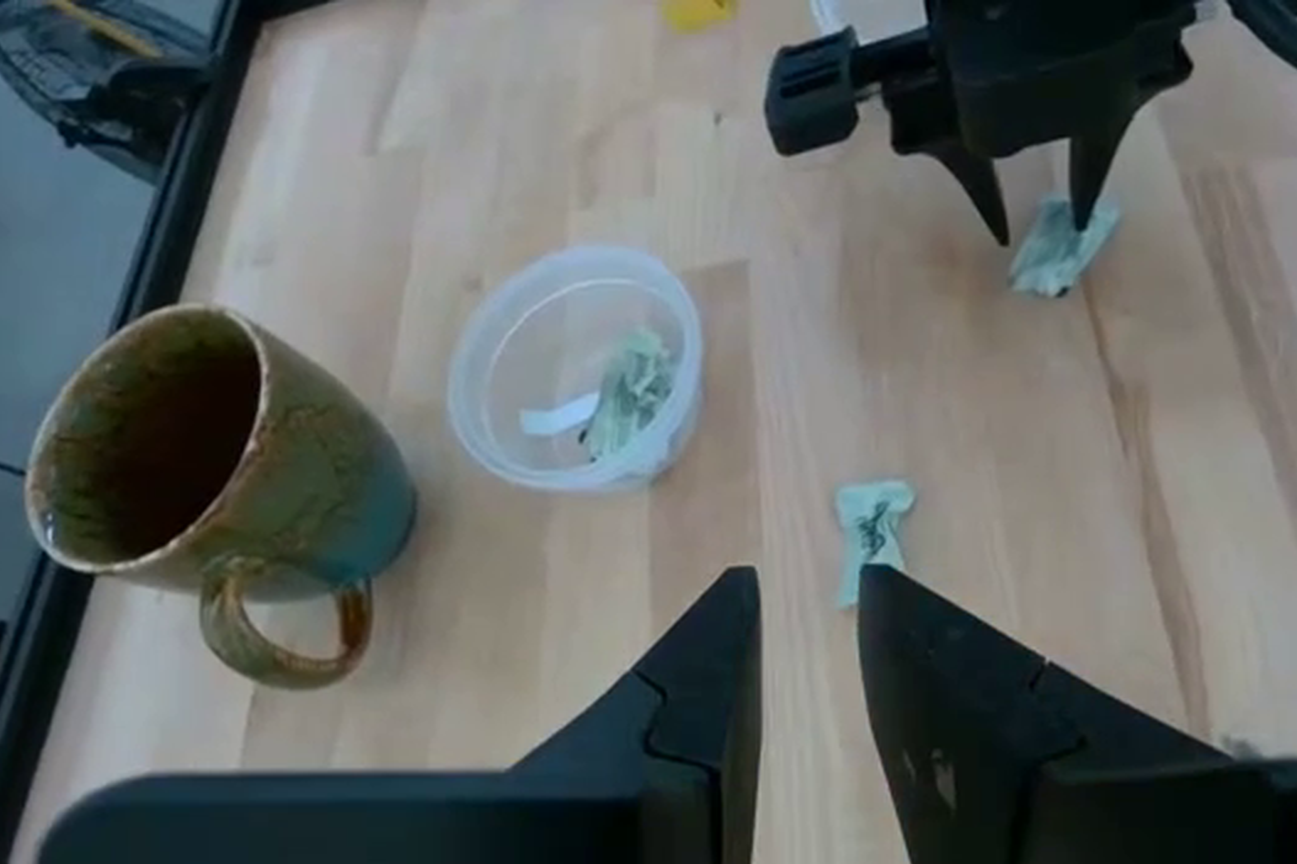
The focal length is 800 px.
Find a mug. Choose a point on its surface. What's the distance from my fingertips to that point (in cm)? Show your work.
Where the fingertips would meet: at (801, 591), depth ≈ 11.0 cm
Mug: at (269, 478), depth ≈ 26.6 cm
Forward = object depth - fingertip depth = 26.6 - 11.0 = 15.6 cm
Right of the fingertips ≈ -16.4 cm
Down from the fingertips ≈ -1.0 cm
Total distance = sqrt(forward^2 + right^2 + down^2) = sqrt(15.6^2 + (-16.4)^2 + (-1.0)^2) = 22.7 cm
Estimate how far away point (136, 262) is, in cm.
45.6
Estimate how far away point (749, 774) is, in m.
0.083
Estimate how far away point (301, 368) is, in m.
0.289
